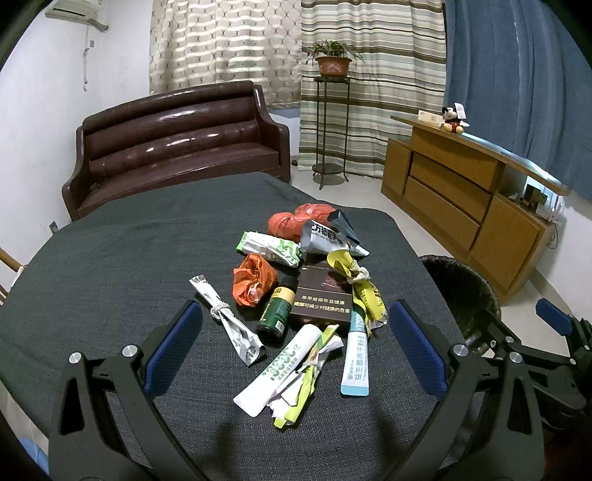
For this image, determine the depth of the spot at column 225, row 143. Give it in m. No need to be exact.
Approx. 1.87 meters

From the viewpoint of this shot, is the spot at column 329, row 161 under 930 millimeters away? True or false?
False

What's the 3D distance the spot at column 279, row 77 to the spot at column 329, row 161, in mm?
Approx. 1019 millimeters

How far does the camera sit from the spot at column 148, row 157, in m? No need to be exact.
Approx. 1.57 meters

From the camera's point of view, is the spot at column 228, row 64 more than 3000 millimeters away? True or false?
False

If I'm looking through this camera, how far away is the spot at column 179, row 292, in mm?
Approx. 231 millimeters

